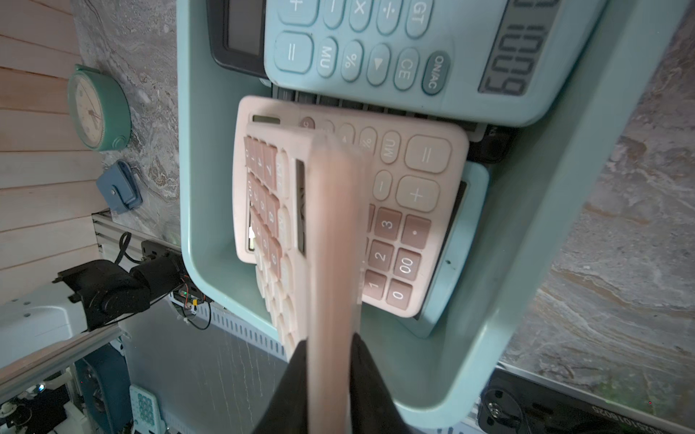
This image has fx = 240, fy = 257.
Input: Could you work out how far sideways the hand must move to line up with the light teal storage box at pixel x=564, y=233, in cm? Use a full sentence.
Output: The TCP must translate sideways to align with the light teal storage box at pixel x=564, y=233, by 8.7 centimeters to the right.
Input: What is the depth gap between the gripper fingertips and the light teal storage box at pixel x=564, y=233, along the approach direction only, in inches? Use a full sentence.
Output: The along-axis distance from the fingertips to the light teal storage box at pixel x=564, y=233 works out to 0.7 inches.
